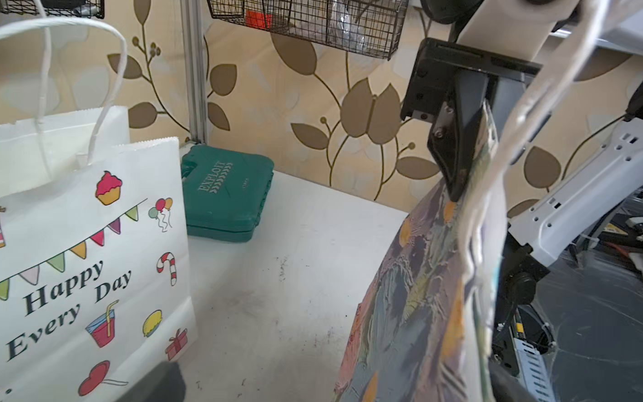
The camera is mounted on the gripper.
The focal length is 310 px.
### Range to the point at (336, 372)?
Estimated at 394 mm.

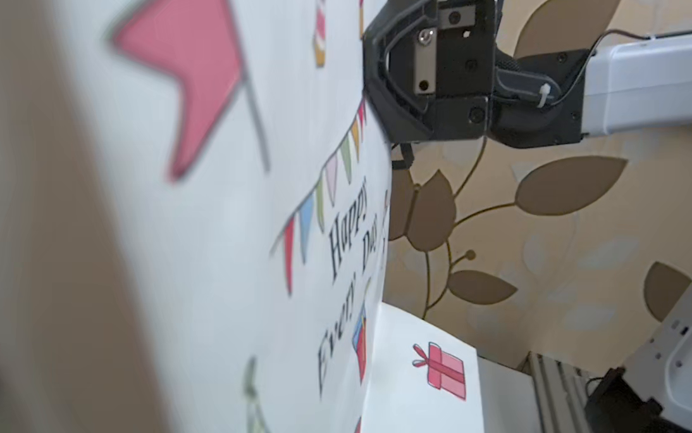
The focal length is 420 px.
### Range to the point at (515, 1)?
Estimated at 645 mm.

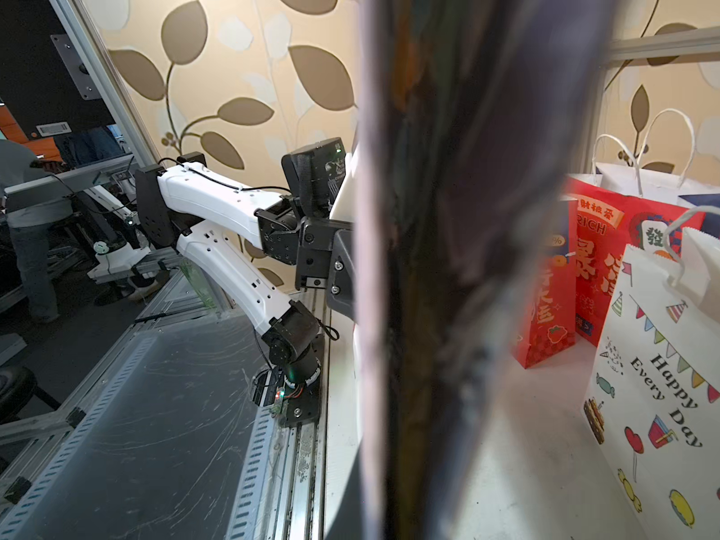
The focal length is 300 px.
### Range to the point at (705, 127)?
Estimated at 459 mm.

